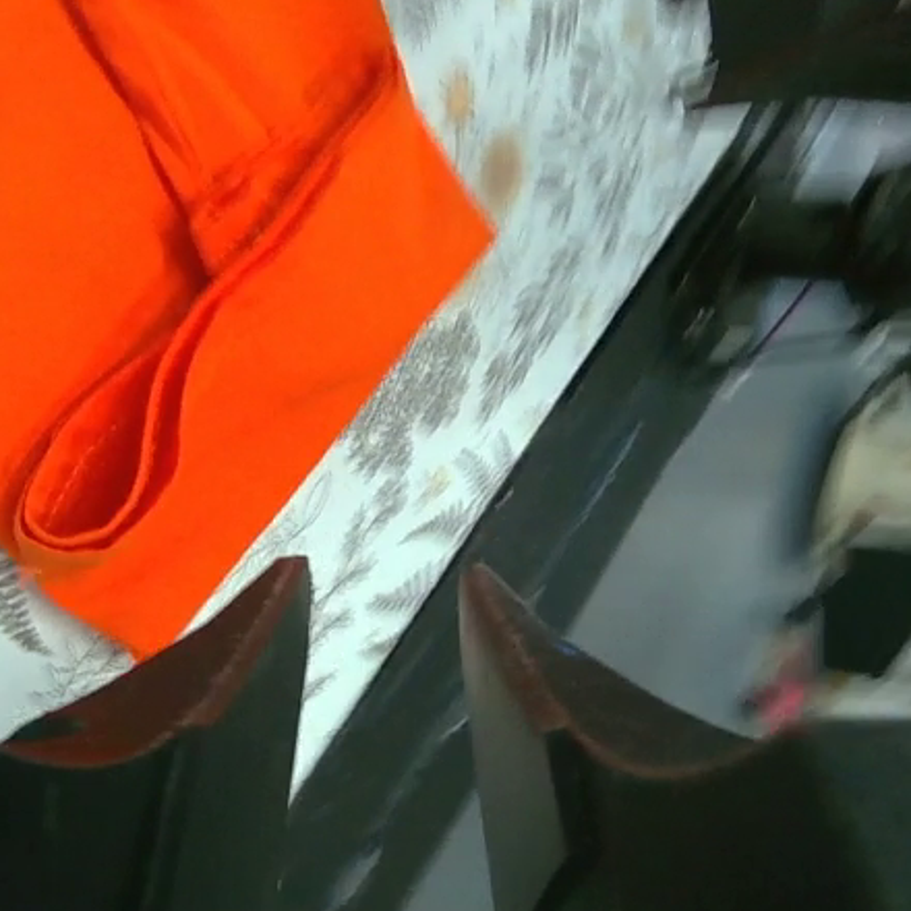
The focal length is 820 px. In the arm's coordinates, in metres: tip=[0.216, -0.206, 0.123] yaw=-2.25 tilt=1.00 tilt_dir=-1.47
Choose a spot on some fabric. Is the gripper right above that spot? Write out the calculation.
Fabric: at (112, 338)
Going straight down, the gripper lands at: (167, 508)
Offset right in the picture: about 0.003 m
Offset up in the picture: about 0.039 m
Picture right, in the arm's axes = (cos(yaw), sin(yaw)) = (cos(-2.25), sin(-2.25)) = (-0.628, -0.778)
Picture up, in the arm's axes = (-sin(yaw), cos(yaw)) = (0.778, -0.628)
Move = offset right * picture right + offset up * picture up = 0.003 * (-0.628, -0.778) + 0.039 * (0.778, -0.628) = (0.028, -0.027) m
New position = tip + move = (0.216, -0.206) + (0.028, -0.027) = (0.244, -0.233) m
Length of the move = sqrt(0.028^2 + (-0.027)^2) = 0.039 m
Lined up (within 0.02 m)? 0.039 >= 0.02, so no
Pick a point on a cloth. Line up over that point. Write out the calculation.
Cloth: at (541, 75)
Going straight down, the gripper lands at: (167, 508)
Offset right in the picture: about 0.204 m
Offset up in the picture: about 0.134 m
Picture right, in the arm's axes = (cos(yaw), sin(yaw)) = (cos(-2.25), sin(-2.25)) = (-0.628, -0.778)
Picture up, in the arm's axes = (-sin(yaw), cos(yaw)) = (0.778, -0.628)
Move = offset right * picture right + offset up * picture up = 0.204 * (-0.628, -0.778) + 0.134 * (0.778, -0.628) = (-0.024, -0.243) m
New position = tip + move = (0.216, -0.206) + (-0.024, -0.243) = (0.192, -0.449) m
Length of the move = sqrt((-0.024)^2 + (-0.243)^2) = 0.244 m
Lined up before the move (within 0.02 m)? 0.244 >= 0.02, so no
